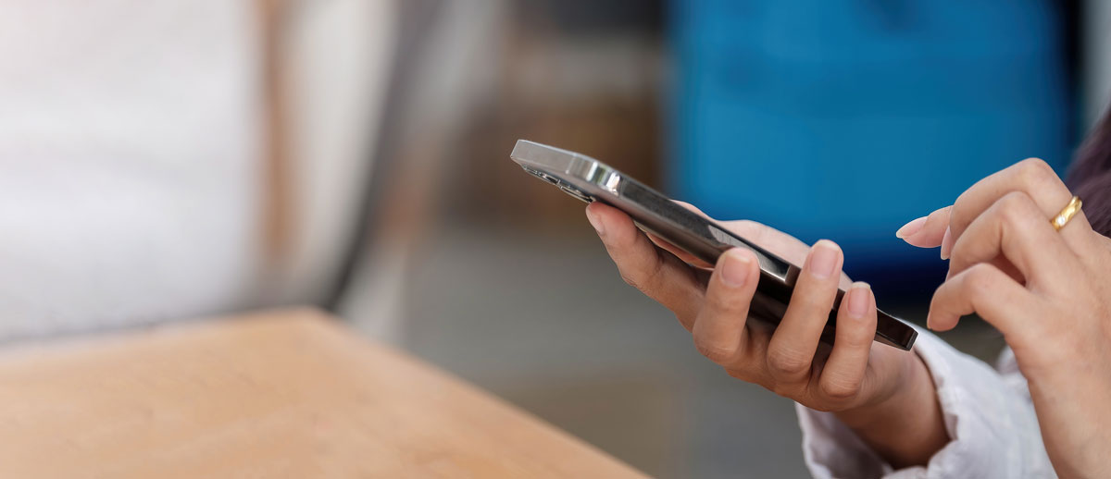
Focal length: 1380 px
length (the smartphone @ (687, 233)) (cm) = 14.6
